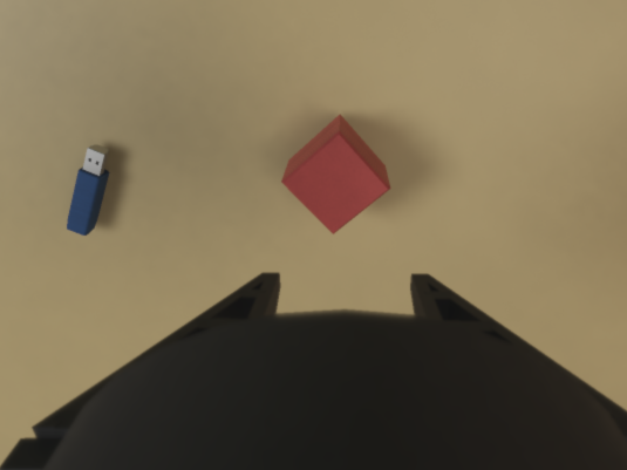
the plug located at 88,191 axial distance ahead of gripper ... 10.5 cm
finger-to-block located at 336,175 gap ... 8.4 cm
the plug located at 88,191 lateral side vs the fingertips ... left
tool-frame planar end effector move to pixel 117,43 ... 10.2 cm left, then 4.8 cm up
